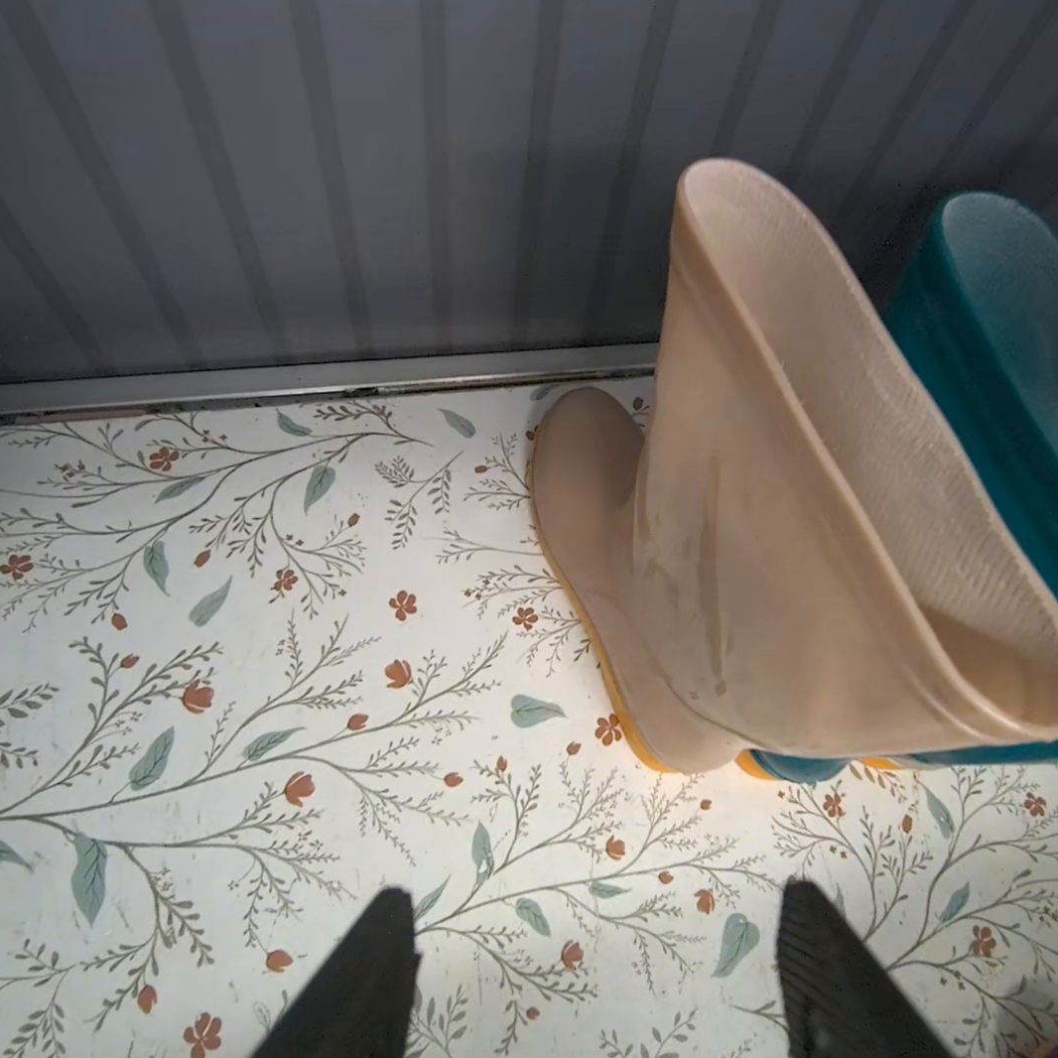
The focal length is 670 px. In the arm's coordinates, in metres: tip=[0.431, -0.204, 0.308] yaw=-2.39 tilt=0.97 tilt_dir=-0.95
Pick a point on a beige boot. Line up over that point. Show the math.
Beige boot: at (814, 602)
Where the gripper would land: (492, 914)
Gap right in the picture ≈ 0.070 m
Gap up in the picture ≈ 0.069 m
Picture right, in the arm's axes = (cos(yaw), sin(yaw)) = (cos(-2.39), sin(-2.39)) = (-0.731, -0.683)
Picture up, in the arm's axes = (-sin(yaw), cos(yaw)) = (0.683, -0.731)
Move = gap right * picture right + gap up * picture up = 0.070 * (-0.731, -0.683) + 0.069 * (0.683, -0.731) = (-0.004, -0.098) m
New position = tip + move = (0.431, -0.204) + (-0.004, -0.098) = (0.427, -0.302) m
Distance to move = sqrt((-0.004)^2 + (-0.098)^2) = 0.098 m
Already lined up (within 0.02 m)? 0.098 >= 0.02, so no
